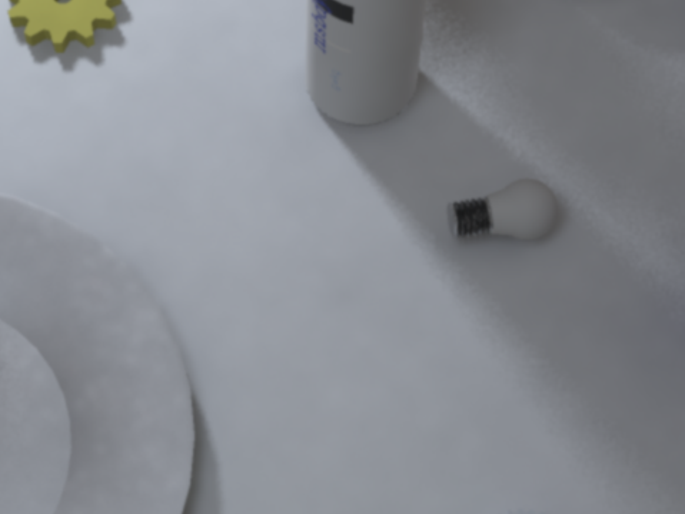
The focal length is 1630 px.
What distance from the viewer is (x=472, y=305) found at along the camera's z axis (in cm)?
72.9

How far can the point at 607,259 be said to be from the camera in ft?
2.43

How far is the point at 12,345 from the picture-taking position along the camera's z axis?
70.8cm

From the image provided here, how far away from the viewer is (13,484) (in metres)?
0.68

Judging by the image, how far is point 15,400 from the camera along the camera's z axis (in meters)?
0.70

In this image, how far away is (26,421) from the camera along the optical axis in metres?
0.69

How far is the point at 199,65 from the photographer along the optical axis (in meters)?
0.78
